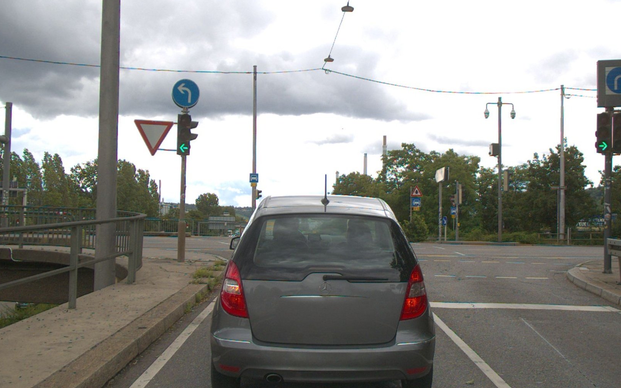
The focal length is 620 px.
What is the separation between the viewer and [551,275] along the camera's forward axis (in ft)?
46.7

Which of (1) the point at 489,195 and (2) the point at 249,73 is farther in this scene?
(1) the point at 489,195

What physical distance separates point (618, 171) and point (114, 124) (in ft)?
159

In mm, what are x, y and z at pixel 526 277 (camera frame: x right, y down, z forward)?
(4845, 1786, 13692)

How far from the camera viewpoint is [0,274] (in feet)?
54.6

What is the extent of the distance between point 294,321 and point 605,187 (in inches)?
2009

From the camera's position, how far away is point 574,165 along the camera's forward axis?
4815cm

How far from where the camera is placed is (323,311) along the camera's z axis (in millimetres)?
4364

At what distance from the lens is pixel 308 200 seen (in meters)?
4.56

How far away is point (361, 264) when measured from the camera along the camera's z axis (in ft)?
15.4

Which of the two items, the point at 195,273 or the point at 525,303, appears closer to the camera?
the point at 525,303

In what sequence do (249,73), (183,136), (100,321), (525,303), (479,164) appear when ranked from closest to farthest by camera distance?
(100,321) → (525,303) → (183,136) → (249,73) → (479,164)

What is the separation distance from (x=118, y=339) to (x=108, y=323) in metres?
0.78

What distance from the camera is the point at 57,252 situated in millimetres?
14589

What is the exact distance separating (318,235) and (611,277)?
865 centimetres

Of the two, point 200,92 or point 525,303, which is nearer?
point 525,303

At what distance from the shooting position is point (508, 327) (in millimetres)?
7773

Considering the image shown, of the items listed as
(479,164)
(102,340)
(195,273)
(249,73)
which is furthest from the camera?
(479,164)

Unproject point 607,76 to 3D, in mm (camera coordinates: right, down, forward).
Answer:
(6690, -2517, 13707)

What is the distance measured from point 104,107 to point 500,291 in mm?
7535

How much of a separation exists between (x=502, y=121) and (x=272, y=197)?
24703 mm

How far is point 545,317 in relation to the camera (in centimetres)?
861

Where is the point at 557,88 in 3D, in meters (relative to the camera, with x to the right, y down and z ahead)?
(18.51, -7.53, 45.70)
